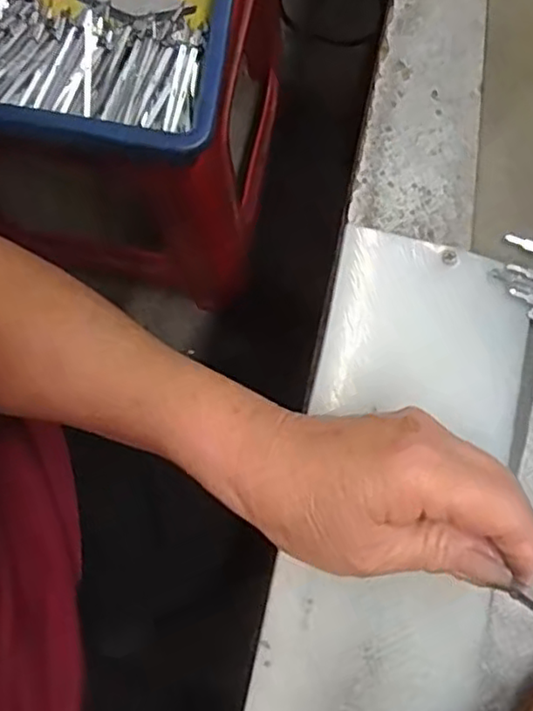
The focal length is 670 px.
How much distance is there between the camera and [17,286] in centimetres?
28.9

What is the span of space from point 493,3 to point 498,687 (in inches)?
12.82

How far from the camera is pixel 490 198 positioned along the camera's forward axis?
0.323 metres

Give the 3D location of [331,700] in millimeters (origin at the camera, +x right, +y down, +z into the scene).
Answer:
(28, 140, 299)

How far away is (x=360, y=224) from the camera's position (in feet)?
1.045

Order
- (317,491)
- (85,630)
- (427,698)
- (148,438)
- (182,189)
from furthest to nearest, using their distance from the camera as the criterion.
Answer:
(182,189) > (85,630) > (427,698) > (148,438) > (317,491)

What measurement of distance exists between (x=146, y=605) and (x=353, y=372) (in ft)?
0.728

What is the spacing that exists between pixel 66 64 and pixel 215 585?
365 millimetres

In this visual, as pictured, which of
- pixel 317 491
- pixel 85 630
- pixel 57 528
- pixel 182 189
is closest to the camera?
pixel 317 491

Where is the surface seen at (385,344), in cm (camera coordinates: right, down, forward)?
(5.5, -0.6, 31.2)

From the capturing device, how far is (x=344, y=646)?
30.0 centimetres

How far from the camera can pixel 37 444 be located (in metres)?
0.338

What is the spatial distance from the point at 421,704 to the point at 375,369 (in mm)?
139

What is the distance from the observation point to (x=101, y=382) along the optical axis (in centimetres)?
27.6

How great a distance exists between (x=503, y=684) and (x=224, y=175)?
15.79 inches

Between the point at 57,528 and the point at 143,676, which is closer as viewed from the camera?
the point at 57,528

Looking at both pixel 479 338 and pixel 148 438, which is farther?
pixel 479 338

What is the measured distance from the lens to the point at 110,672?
43.3 cm

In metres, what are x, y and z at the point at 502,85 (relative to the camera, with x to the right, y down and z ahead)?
(0.123, -0.140, 0.328)

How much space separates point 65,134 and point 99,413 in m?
0.230

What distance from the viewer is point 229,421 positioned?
0.265 m

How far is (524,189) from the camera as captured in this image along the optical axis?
32.2cm
